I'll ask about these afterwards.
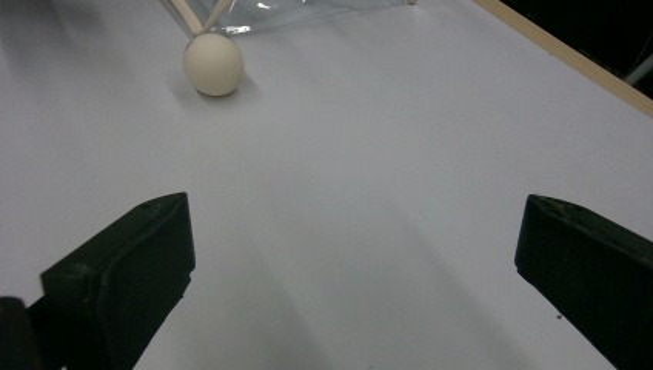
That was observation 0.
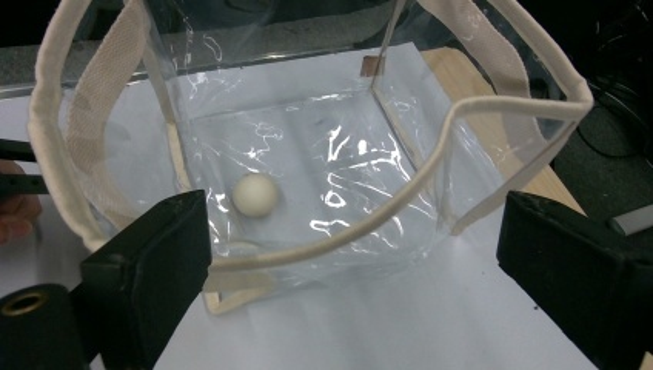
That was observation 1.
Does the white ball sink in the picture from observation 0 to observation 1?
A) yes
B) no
A)
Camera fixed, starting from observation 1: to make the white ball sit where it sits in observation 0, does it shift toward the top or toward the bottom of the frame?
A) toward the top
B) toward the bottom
A)
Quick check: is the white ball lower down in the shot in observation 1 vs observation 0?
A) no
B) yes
B)
